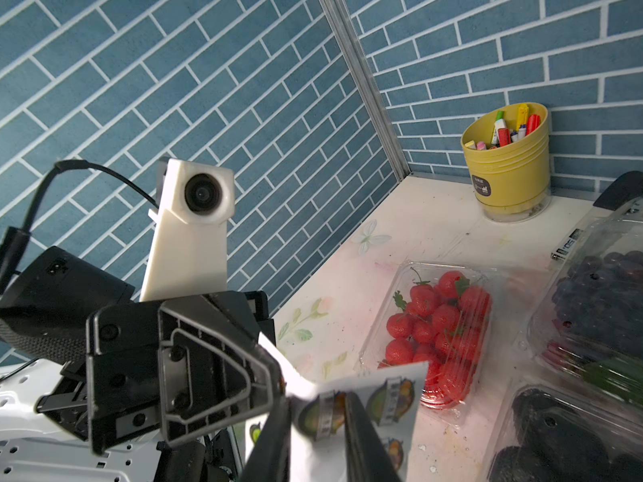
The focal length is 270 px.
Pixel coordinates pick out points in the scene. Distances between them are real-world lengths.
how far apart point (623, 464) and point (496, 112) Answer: 454 mm
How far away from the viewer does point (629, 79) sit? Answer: 367 mm
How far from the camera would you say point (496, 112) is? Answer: 479 mm
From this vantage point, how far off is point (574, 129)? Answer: 449 mm
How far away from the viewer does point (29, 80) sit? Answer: 421 mm
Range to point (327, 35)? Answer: 637 mm
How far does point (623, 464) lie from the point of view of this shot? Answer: 227 mm
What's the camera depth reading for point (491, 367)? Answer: 378 mm
